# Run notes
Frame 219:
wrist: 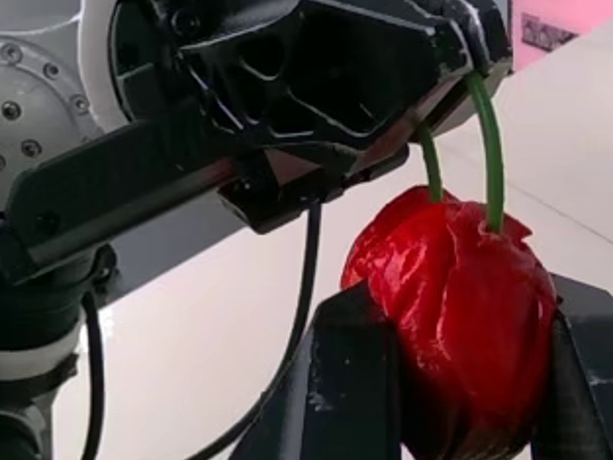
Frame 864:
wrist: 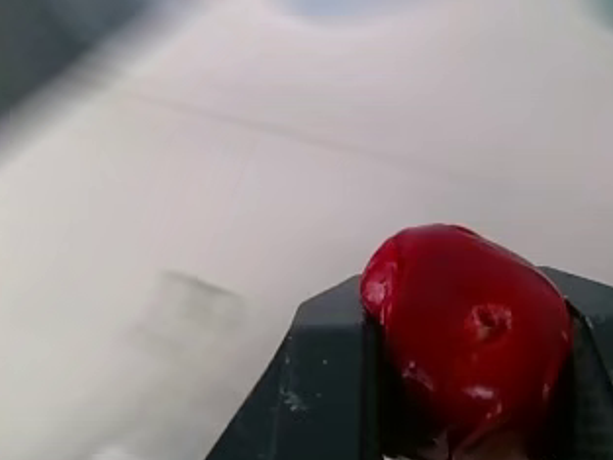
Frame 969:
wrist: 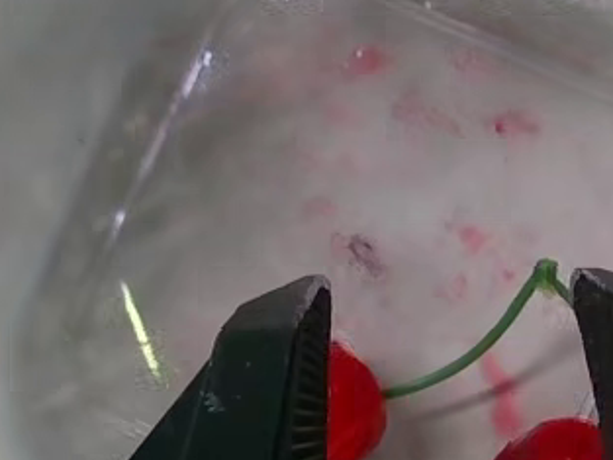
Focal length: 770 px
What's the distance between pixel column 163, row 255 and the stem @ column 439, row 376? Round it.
6 centimeters
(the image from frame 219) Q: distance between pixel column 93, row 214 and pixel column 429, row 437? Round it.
8 centimeters
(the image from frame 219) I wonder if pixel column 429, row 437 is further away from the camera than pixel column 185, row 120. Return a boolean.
False
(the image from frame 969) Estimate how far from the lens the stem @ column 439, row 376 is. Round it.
15 centimeters
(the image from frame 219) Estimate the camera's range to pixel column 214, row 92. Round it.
13 centimeters
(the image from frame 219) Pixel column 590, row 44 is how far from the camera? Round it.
72 centimeters
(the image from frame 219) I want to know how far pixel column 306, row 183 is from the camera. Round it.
14 centimeters
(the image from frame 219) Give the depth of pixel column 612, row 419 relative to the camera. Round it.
6 centimeters
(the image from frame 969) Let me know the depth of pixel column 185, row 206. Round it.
16 centimeters
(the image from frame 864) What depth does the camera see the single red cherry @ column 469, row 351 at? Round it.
7 centimeters
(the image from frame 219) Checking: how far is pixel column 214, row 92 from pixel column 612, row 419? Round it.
9 centimeters
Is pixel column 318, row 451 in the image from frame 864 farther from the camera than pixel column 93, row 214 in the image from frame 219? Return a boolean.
False
